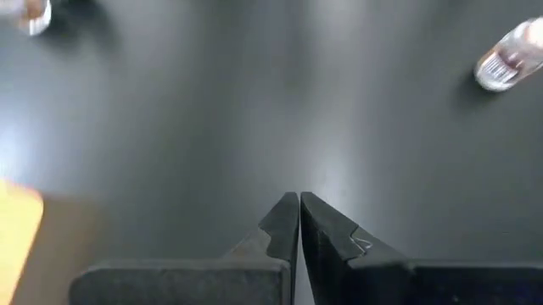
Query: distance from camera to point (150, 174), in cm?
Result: 25.1
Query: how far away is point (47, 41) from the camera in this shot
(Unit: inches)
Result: 11.8
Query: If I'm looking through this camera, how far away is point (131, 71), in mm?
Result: 283
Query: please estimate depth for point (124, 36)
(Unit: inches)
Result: 11.7
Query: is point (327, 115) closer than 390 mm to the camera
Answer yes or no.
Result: yes
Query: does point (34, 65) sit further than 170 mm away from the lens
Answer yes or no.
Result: yes
